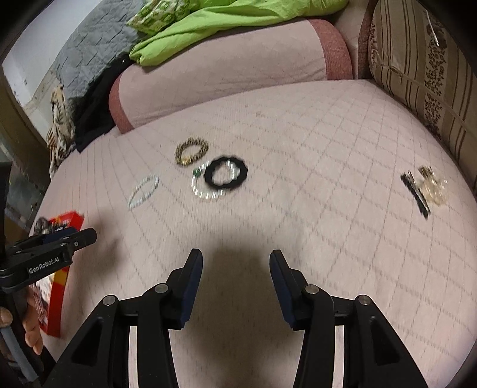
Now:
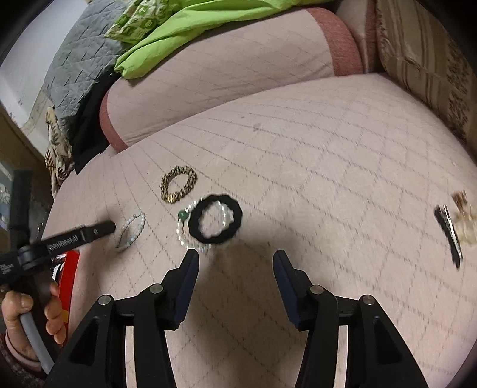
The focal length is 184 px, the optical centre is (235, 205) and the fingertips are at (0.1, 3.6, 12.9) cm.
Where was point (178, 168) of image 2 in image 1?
[191, 140]
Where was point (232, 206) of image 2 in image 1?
[239, 165]
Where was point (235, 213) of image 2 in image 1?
[241, 170]
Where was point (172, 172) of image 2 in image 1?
[186, 143]
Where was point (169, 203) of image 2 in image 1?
[183, 165]
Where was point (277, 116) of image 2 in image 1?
[275, 107]
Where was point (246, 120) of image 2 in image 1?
[250, 108]
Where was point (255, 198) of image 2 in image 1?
[257, 159]
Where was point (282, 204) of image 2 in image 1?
[278, 163]
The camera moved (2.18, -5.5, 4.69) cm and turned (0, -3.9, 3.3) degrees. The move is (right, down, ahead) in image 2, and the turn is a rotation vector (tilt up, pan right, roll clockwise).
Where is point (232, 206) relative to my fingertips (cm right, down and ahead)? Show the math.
Same point in image 1: (239, 165)
Lens distortion: small
Without the rotation = (239, 165) rotated by (0, 3.9, -3.3) degrees = (249, 164)
Parallax in y = 164 − 206 = -42 px
Pixels from centre = 164 − 205 = -41 px
Depth = (focal length × move down − pixels from centre × move ahead) ÷ parallax = (184 × (-5.5) − (-41) × 4.69) ÷ (-42) = (-1012 − (-192.29)) ÷ (-42) = -819.71 ÷ (-42) = 19.5 cm
Right of the camera = (x − centre x) × depth ÷ focal length = (232 − 235) × 19.5 ÷ 184 = -0.3 cm
Down from the camera = (y − centre y) × depth ÷ focal length = (206 − 205) × 19.5 ÷ 184 = 0.1 cm
Offset = (right, down, depth) − fingertips = (-0.3, 0.1, 19.5) − (0.1, 3.6, 12.9) = (-0.4, -3.5, 6.6) cm
Between the fingers? no
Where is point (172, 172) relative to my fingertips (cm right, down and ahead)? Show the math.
Same point in image 1: (186, 143)
Lens distortion: too large to triangulate
Depth ≈ 25.6 cm
Right of the camera ≈ -9.4 cm
Down from the camera ≈ -4.9 cm
Offset = (right, down, depth) − fingertips = (-9.4, -4.9, 25.6) − (0.1, 3.6, 12.9) = (-9.5, -8.5, 12.7) cm
Between the fingers? no
